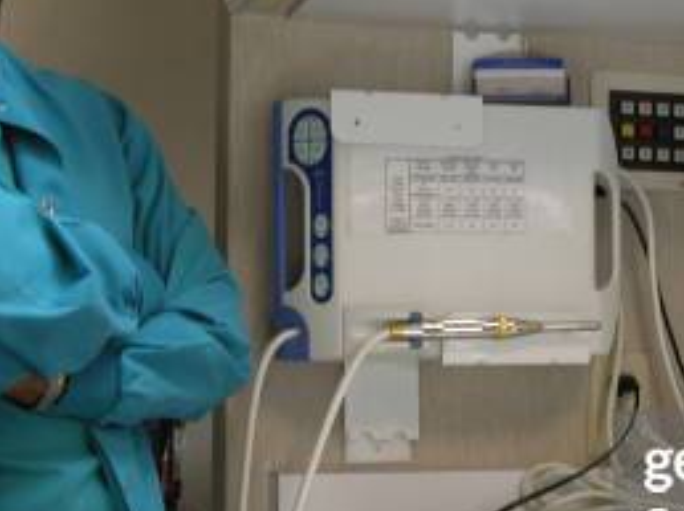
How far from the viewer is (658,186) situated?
175cm

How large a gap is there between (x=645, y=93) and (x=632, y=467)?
1.50 feet

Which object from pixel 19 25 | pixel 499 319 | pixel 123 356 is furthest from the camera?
pixel 19 25

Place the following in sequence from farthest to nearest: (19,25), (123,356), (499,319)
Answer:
1. (19,25)
2. (499,319)
3. (123,356)

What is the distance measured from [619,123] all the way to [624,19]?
0.45 ft

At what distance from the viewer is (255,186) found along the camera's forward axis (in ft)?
5.44

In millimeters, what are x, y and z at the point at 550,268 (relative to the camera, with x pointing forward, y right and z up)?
(1631, 231, -15)

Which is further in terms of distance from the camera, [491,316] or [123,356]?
[491,316]

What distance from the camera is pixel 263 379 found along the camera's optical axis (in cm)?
161

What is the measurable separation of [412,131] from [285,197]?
6.1 inches

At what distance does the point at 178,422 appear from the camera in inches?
60.4

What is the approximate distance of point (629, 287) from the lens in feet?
5.76

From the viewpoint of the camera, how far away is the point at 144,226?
1505 mm

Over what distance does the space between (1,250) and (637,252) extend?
847 mm

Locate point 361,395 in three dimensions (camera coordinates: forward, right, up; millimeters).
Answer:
(1646, 23, -156)

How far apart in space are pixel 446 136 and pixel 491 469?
1.28 feet

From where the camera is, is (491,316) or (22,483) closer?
(22,483)

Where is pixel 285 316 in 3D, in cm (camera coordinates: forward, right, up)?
(160, -6, -7)

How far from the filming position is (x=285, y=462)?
1.64m

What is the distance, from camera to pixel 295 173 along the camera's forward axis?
1609mm

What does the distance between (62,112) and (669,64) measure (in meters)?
0.74

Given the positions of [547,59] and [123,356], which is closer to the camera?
[123,356]

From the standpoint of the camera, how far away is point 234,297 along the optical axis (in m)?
1.46
